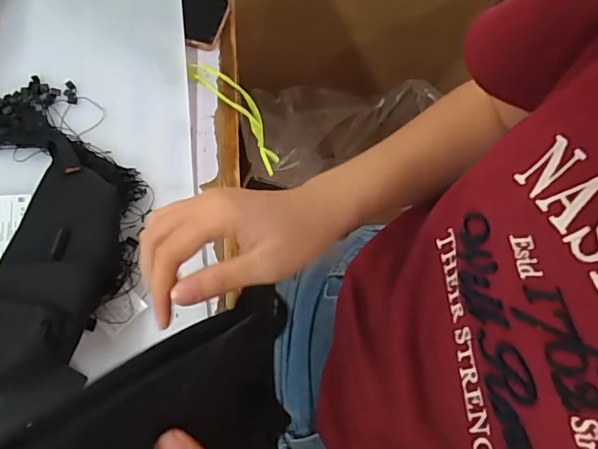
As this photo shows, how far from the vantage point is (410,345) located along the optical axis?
0.340 m

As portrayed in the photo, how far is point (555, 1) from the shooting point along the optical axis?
12.14 inches

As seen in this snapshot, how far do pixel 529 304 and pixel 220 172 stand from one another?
30.6cm

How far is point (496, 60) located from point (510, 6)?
33 mm

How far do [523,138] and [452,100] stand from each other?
0.129 metres

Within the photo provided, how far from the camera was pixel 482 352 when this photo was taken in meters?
0.285

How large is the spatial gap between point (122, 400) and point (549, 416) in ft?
0.635

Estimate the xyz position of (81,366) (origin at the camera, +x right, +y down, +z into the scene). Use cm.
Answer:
(-18.4, 11.9, 36.7)

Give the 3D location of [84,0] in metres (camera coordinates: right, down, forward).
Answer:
(-0.246, -0.255, 0.493)

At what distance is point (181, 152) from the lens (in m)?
0.464

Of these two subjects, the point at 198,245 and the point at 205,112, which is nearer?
the point at 198,245

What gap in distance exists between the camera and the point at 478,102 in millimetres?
392

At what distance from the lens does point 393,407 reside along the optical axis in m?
0.342

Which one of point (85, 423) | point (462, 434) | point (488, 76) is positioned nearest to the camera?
point (85, 423)

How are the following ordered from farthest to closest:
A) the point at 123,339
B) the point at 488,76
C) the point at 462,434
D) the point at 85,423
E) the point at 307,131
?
the point at 307,131, the point at 123,339, the point at 488,76, the point at 462,434, the point at 85,423

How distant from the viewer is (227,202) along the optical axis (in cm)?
28.0

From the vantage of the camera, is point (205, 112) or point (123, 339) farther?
point (205, 112)

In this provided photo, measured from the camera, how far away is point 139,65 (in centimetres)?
48.6

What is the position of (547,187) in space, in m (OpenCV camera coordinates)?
(0.114, -0.018, 0.255)

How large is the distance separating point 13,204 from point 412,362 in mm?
362

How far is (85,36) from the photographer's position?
478mm

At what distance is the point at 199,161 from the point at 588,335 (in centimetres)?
34.7

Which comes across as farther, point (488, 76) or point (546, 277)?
point (488, 76)
